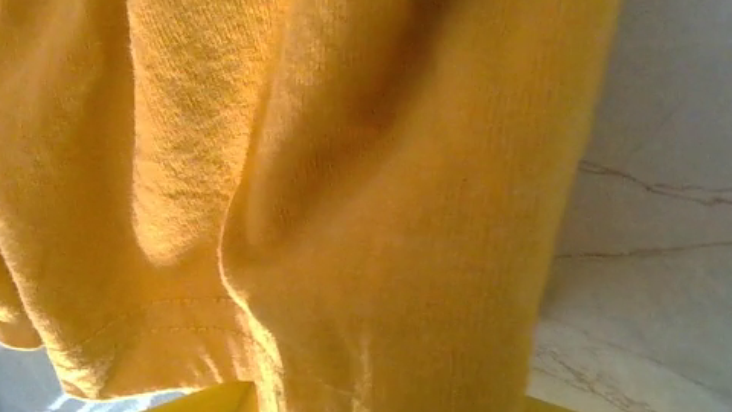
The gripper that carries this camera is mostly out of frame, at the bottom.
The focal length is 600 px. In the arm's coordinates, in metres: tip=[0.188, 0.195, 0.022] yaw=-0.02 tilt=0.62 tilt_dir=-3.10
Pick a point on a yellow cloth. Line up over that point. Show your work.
Yellow cloth: at (226, 103)
Going straight down, the gripper lands at: (348, 411)
Error right in the image ≈ -0.019 m
Error up in the image ≈ 0.047 m
Image right, in the arm's axes = (cos(yaw), sin(yaw)) = (cos(-0.02), sin(-0.02)) = (1.000, -0.020)
Image up, in the arm's axes = (-sin(yaw), cos(yaw)) = (0.020, 1.000)
Move = error right × image right + error up × image up = -0.019 × (1.000, -0.020) + 0.047 × (0.020, 1.000) = (-0.018, 0.047) m
Goal = tip + move = (0.188, 0.195) + (-0.018, 0.047) = (0.170, 0.242) m
Distance to move = √((-0.018)² + 0.047²) = 0.050 m
Lined up before the move (within 0.02 m)? 0.050 ≥ 0.02, so no
